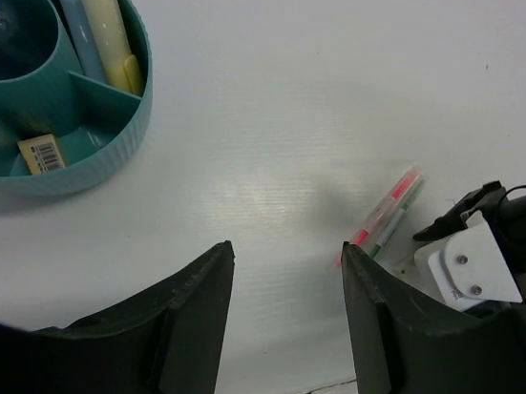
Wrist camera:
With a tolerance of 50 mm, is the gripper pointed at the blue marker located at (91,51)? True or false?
False
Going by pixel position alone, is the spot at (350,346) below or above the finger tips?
Below
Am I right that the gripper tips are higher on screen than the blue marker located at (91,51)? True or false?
False
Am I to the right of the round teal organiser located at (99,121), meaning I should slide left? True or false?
True
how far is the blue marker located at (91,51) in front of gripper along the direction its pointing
14.7 cm
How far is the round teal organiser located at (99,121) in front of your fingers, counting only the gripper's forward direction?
14.1 cm
